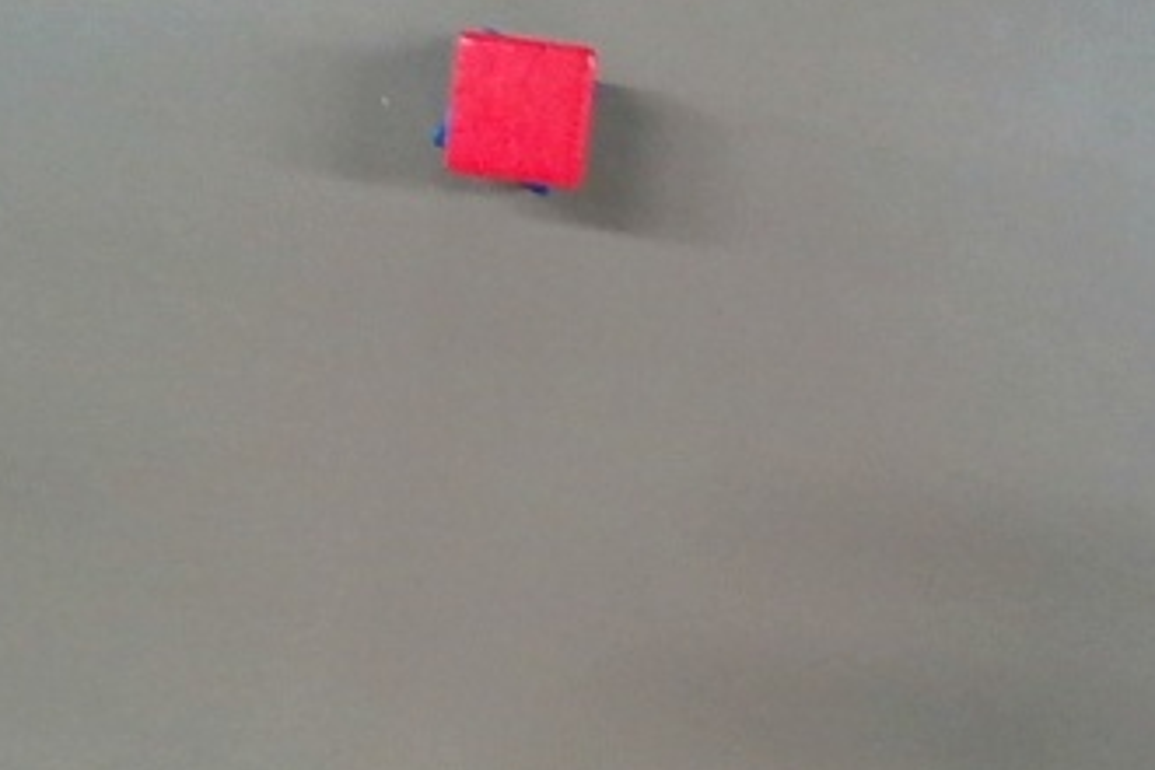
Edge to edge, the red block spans 5.0 cm.
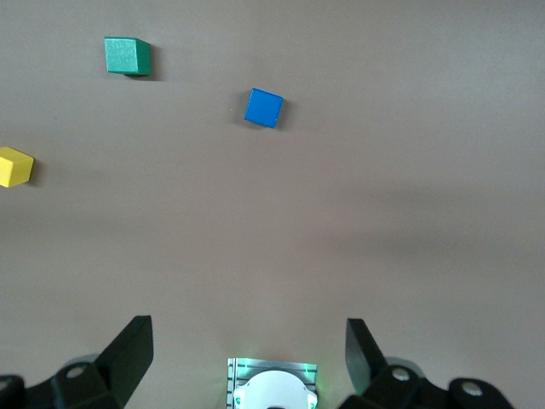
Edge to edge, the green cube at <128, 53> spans 6.5 cm.
